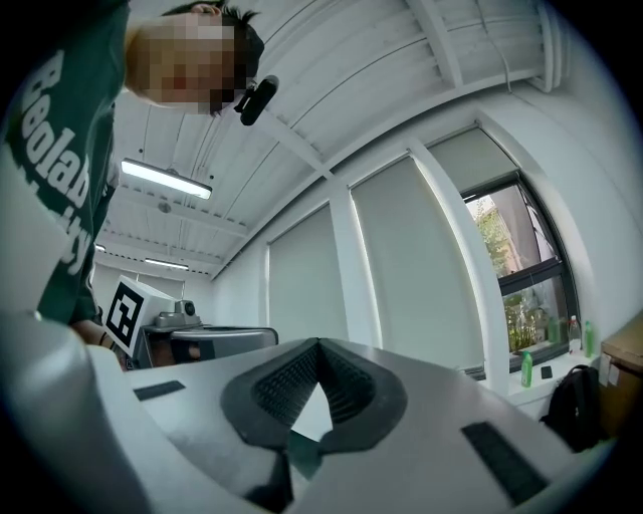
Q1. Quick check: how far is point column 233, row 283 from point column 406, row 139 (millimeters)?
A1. Somewhere around 3590 millimeters.

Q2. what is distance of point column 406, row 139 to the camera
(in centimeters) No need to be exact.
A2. Close to 100 centimeters.

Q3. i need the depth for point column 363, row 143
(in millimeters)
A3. 1170 millimeters.

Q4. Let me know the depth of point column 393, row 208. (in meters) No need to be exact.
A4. 1.20 meters, roughly.

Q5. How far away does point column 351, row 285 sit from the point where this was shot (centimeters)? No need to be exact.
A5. Roughly 119 centimeters from the viewpoint.

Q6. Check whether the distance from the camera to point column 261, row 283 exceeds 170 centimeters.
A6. yes

